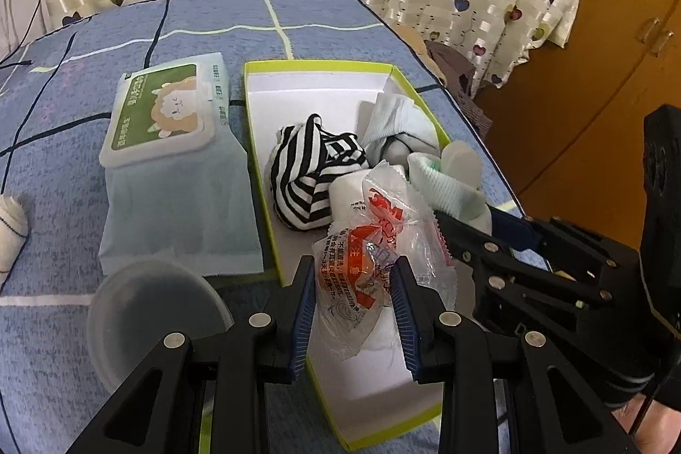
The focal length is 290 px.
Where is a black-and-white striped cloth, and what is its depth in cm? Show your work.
Location: (310, 157)
Edge pixels: (279, 217), (334, 134)
Span in the image = sqrt((334 - 279)**2 + (217 - 134)**2) = 100 px
Real span ~ 6.4 cm
Distance = focal length * real span / span in the image = 290 * 6.4 / 100 = 18.6 cm
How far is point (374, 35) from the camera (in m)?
0.362
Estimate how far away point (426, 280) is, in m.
0.113
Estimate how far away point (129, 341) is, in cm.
8.1
